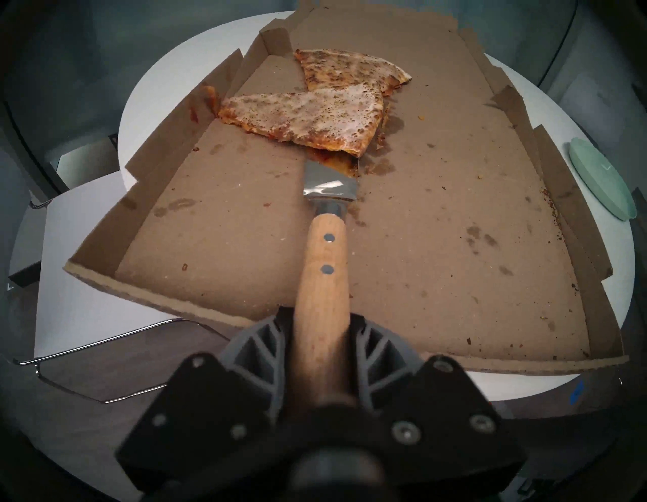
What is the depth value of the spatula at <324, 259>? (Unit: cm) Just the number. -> 12.9
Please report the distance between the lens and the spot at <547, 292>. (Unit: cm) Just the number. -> 19.2
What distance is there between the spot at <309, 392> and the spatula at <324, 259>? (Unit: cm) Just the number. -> 6.4
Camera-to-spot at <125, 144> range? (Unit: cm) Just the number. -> 23.4
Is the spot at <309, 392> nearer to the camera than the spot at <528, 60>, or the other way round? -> spot at <309, 392>
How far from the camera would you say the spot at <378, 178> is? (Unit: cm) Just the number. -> 23.7
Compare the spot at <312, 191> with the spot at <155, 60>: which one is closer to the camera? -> spot at <312, 191>
